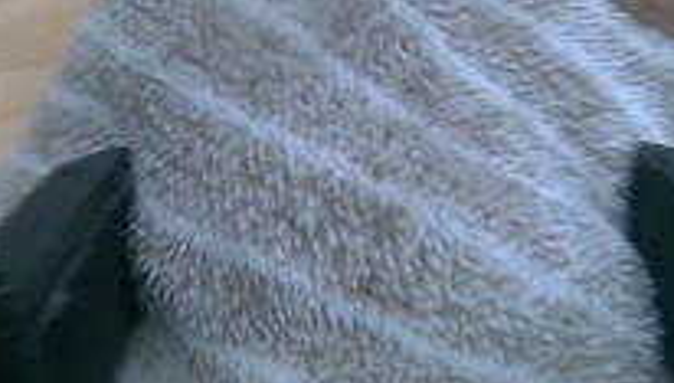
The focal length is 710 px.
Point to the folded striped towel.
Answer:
(387, 168)

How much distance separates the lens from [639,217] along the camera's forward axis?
95 mm

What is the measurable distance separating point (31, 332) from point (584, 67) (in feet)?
0.27

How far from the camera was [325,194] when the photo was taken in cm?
8.9

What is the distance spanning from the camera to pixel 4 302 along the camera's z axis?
0.06 meters

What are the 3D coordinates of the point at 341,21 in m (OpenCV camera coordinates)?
(0.001, -0.024, 0.099)

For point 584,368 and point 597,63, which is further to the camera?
point 597,63

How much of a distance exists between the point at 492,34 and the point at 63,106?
63mm

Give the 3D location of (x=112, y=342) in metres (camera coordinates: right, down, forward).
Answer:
(-0.027, 0.018, 0.084)

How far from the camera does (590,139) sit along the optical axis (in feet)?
0.33

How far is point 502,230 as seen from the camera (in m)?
0.09

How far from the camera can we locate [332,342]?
8.5cm

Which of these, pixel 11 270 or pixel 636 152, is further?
pixel 636 152

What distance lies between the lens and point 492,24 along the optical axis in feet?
0.35

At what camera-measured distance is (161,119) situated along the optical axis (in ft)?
0.31
